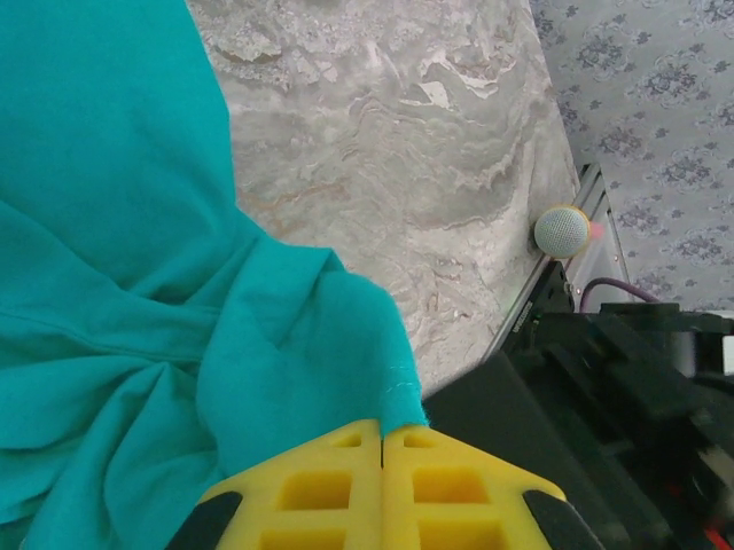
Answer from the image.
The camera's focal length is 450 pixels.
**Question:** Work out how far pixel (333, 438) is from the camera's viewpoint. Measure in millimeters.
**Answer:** It's about 80 mm away.

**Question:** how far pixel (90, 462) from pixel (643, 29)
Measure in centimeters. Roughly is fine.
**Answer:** Close to 63 cm.

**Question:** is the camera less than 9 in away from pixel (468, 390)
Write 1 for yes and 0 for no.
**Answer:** 1

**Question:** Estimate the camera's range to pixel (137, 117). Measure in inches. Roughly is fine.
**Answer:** Maybe 7 in.

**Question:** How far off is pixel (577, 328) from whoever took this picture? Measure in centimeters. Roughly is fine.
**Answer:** 39 cm or so.

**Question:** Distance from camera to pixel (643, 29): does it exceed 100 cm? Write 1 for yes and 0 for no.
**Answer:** 0

